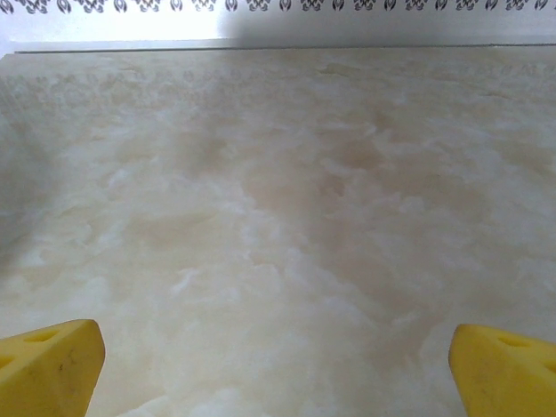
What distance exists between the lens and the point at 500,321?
0.178 m

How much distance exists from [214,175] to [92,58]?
0.820ft

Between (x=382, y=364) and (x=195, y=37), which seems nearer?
(x=382, y=364)

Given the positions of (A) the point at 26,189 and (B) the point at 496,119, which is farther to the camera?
(B) the point at 496,119

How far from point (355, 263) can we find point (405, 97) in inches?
8.12

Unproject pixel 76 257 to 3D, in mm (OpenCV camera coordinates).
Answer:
(-117, 29, 201)

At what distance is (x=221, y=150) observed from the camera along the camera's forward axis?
273 millimetres

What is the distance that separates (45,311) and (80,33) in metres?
0.348

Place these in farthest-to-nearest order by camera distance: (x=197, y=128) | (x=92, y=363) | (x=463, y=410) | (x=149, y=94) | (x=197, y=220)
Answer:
(x=149, y=94)
(x=197, y=128)
(x=197, y=220)
(x=463, y=410)
(x=92, y=363)

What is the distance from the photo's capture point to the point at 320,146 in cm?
27.9

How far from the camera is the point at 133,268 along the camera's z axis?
7.71 inches

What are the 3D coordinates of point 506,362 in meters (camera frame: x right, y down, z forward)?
(0.048, 0.032, 0.073)

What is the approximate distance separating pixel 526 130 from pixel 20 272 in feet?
1.271

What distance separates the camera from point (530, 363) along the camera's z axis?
0.227 ft

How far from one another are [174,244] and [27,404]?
0.143 metres

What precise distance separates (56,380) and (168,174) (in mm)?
190

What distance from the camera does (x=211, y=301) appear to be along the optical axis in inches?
7.19

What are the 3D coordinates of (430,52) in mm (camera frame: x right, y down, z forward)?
(176, -180, 405)

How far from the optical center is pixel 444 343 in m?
0.170

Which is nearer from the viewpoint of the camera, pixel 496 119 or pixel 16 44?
pixel 496 119

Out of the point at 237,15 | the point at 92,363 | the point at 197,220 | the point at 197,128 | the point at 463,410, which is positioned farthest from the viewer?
the point at 237,15

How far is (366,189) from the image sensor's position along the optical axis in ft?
0.802

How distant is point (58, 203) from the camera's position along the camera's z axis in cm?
23.1
